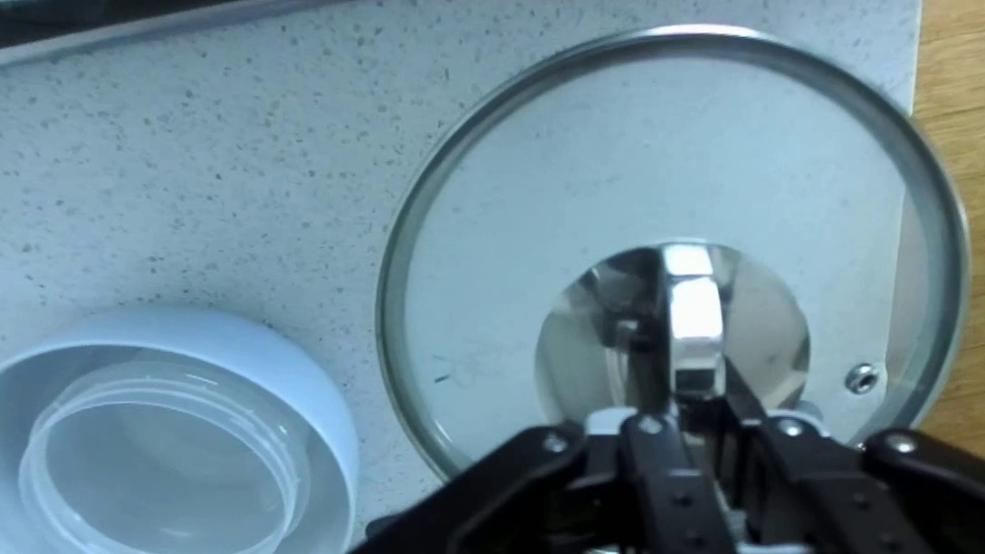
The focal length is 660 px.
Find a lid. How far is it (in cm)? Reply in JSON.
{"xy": [681, 134], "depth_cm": 18.7}
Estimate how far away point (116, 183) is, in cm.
30.0
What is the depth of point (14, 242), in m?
0.309
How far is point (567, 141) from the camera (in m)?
0.186
